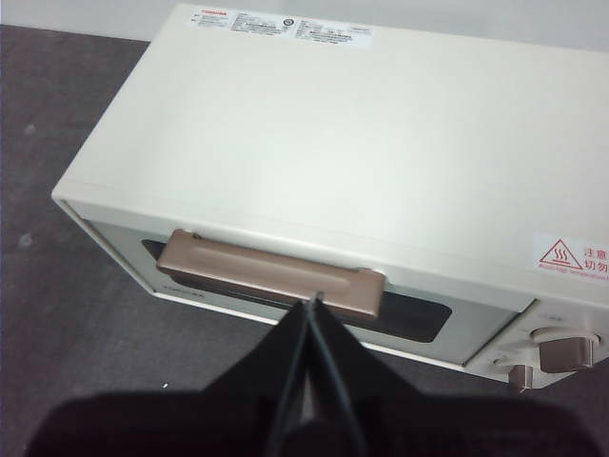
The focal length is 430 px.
Measured from the camera, the point at (226, 342) is 416 mm away.
Of the two, the point at (382, 49) and the point at (175, 191), the farther is the point at (382, 49).
In this image, the depth of the point at (354, 410) is roughly 73 mm.
From the viewpoint of this photo, the point at (559, 400) is 383 mm away.
Comparing how far the point at (212, 34) and the point at (526, 240) are from the camera, the farther is the point at (212, 34).
